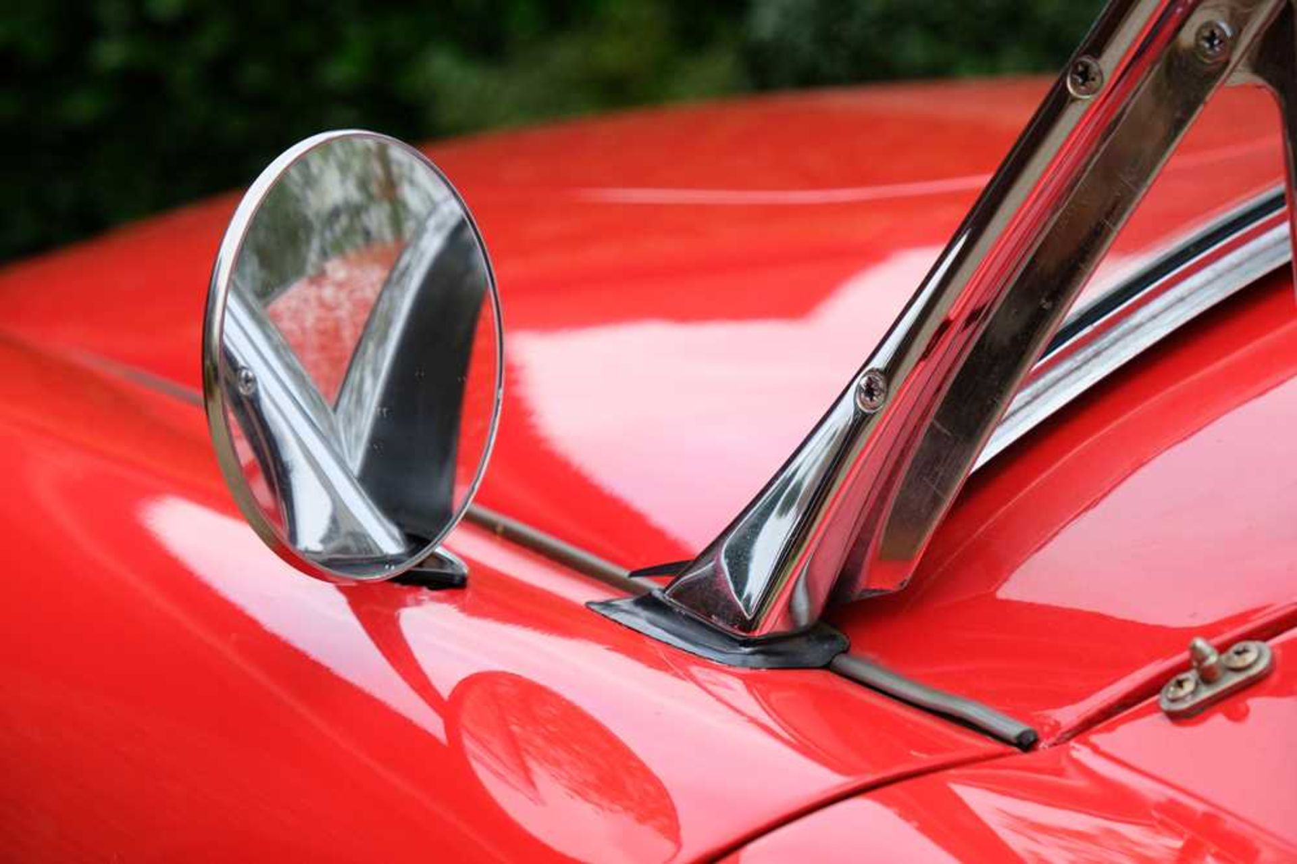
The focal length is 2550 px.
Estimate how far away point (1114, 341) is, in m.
0.656
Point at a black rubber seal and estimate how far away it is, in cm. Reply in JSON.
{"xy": [719, 641], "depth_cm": 62.8}
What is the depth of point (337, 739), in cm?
61.7
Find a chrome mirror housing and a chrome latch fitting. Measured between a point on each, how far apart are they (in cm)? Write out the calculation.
Chrome mirror housing: at (354, 357), depth ≈ 69.5 cm
Chrome latch fitting: at (1214, 675), depth ≈ 56.7 cm
Offset in the image plane ≈ 21.9 cm
Depth offset = 69.5 - 56.7 = 12.8 cm
Straight-line distance = √(offset in the image plane² + depth offset²) = √(21.9² + 12.8²) = 25.4 cm
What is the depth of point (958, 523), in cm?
64.0
